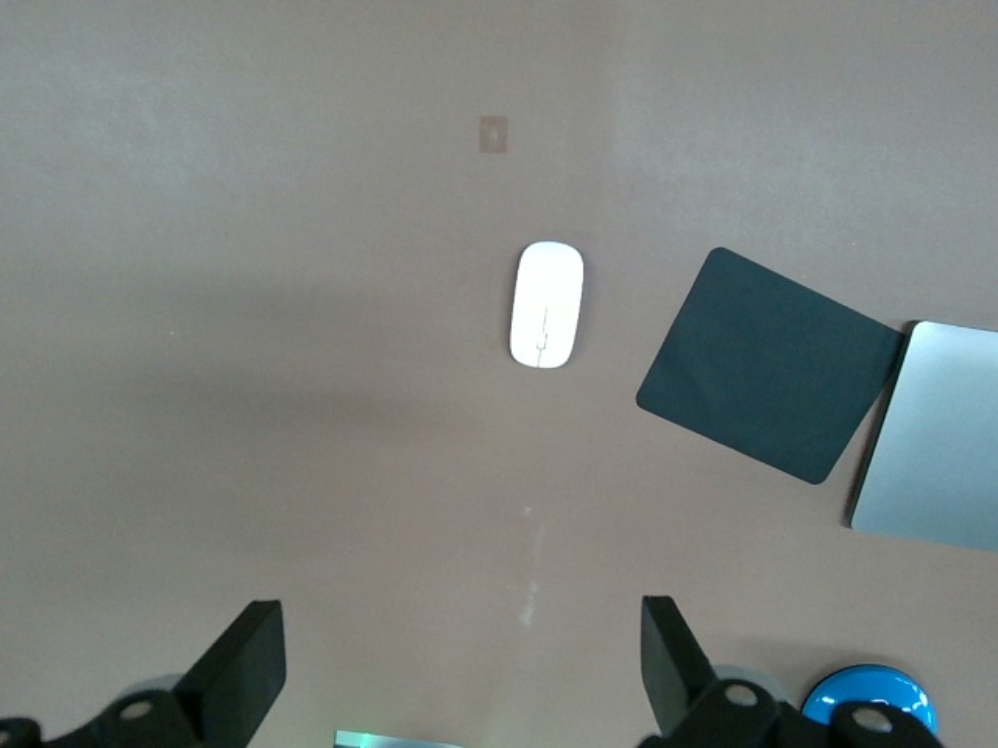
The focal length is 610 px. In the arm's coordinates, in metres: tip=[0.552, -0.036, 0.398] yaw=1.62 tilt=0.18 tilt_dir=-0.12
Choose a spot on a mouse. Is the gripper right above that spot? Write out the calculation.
Mouse: at (549, 273)
Where the gripper would land: (505, 333)
Offset right in the image ~ 0.040 m
Offset up in the image ~ 0.055 m
Image right, in the arm's axes = (cos(yaw), sin(yaw)) = (cos(1.62), sin(1.62)) = (-0.049, 0.999)
Image up, in the arm's axes = (-sin(yaw), cos(yaw)) = (-0.999, -0.049)
Move = offset right * image right + offset up * image up = 0.040 * (-0.049, 0.999) + 0.055 * (-0.999, -0.049) = (-0.057, 0.037) m
Target = tip + move = (0.552, -0.036) + (-0.057, 0.037) = (0.495, 0.001) m
Distance to move = sqrt((-0.057)**2 + 0.037**2) = 0.068 m
Lined up (within 0.02 m)? 0.068 >= 0.02, so no
